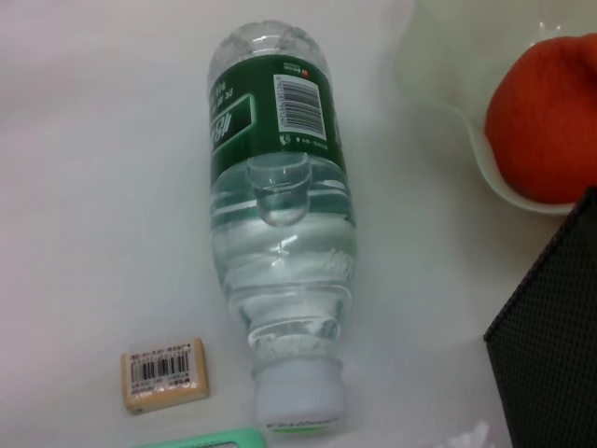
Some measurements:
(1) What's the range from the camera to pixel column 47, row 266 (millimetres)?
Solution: 262 millimetres
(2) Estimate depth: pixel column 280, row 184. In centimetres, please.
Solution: 21.5 centimetres
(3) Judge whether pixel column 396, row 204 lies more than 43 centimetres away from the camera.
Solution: No
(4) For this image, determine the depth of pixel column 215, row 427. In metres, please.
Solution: 0.224 metres
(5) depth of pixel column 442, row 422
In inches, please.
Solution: 8.8 inches
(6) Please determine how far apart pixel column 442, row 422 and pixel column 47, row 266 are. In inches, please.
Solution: 7.3 inches
